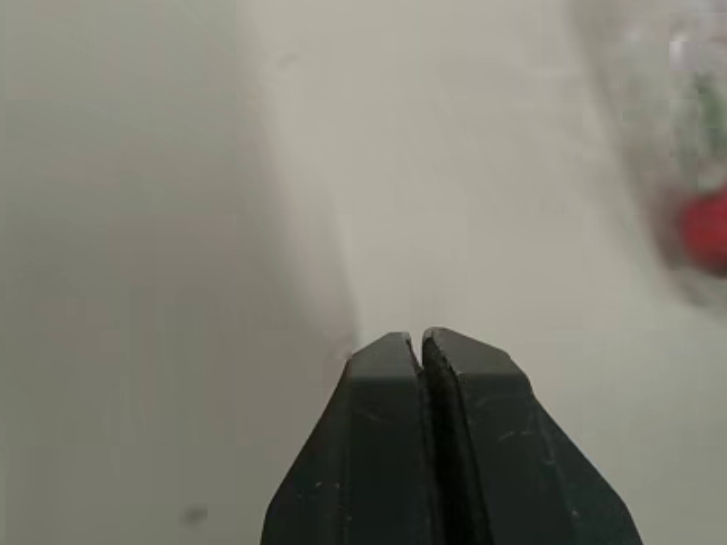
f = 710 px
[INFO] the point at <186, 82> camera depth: 131 mm
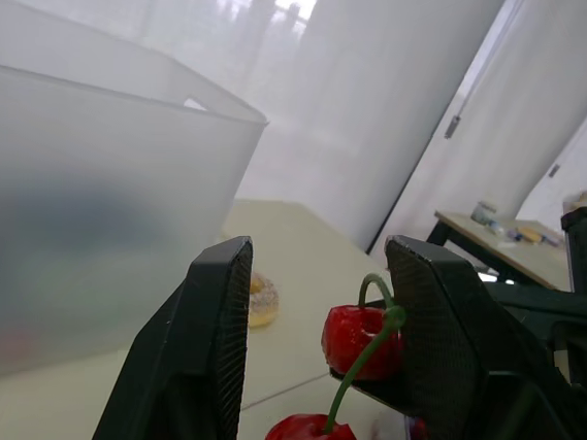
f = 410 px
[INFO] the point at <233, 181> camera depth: 337 mm
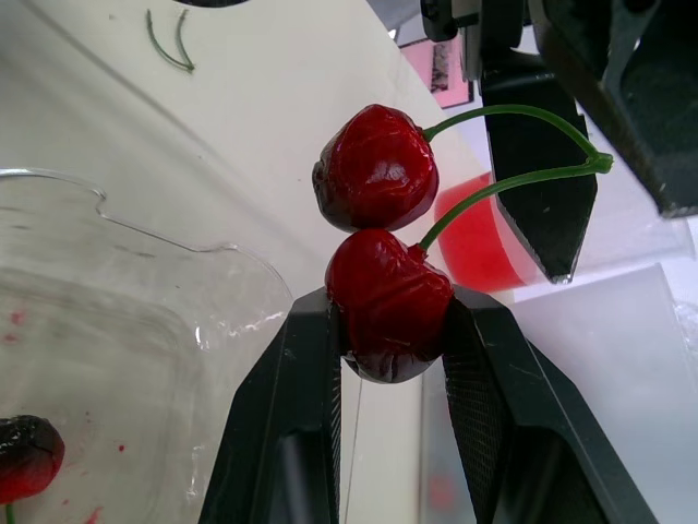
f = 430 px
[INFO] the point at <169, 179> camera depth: 267 mm
